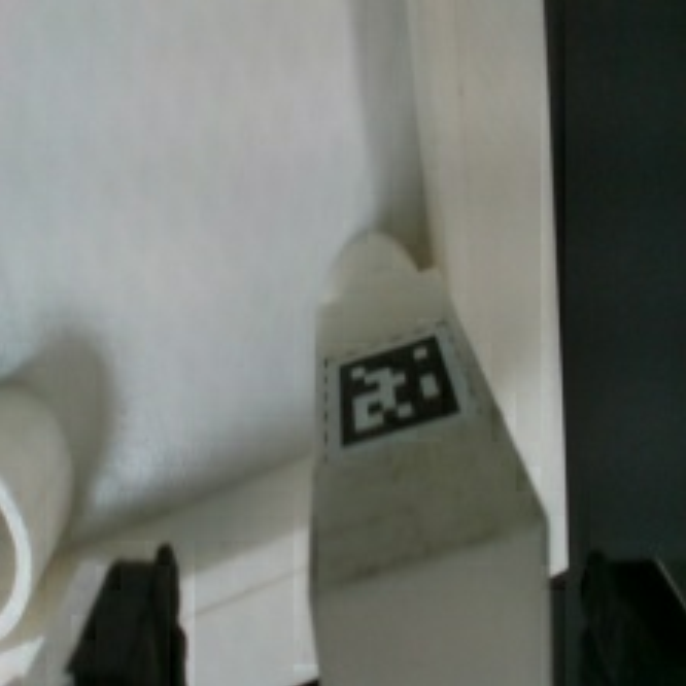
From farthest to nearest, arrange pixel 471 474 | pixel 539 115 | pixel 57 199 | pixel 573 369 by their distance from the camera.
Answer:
pixel 573 369, pixel 57 199, pixel 539 115, pixel 471 474

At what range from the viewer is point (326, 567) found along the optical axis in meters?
0.068

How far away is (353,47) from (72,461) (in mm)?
110

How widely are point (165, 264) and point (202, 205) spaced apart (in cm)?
1.5

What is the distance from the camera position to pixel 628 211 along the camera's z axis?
0.151 metres

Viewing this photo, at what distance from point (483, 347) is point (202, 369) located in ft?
0.271

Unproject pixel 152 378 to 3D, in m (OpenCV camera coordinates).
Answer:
(-0.058, 0.006, 0.149)

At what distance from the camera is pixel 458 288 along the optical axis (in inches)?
4.84

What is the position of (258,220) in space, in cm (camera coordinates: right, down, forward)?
(-2.5, -2.0, 14.2)

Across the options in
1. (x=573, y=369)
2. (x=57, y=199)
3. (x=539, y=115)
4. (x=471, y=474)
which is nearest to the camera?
(x=471, y=474)

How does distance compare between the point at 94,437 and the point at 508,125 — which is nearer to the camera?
the point at 508,125

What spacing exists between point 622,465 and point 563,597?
0.034 meters

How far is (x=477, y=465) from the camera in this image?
7.3 cm

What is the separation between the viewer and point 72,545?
6.16 inches

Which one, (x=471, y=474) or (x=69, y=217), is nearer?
(x=471, y=474)

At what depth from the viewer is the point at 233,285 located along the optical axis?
145mm

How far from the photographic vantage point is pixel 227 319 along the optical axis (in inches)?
5.78

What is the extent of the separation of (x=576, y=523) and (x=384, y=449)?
118 millimetres

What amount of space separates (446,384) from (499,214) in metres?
0.043

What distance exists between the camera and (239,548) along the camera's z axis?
0.443 ft

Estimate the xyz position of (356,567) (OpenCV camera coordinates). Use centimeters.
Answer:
(0.2, 1.7, 6.7)

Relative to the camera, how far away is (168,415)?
5.95 inches
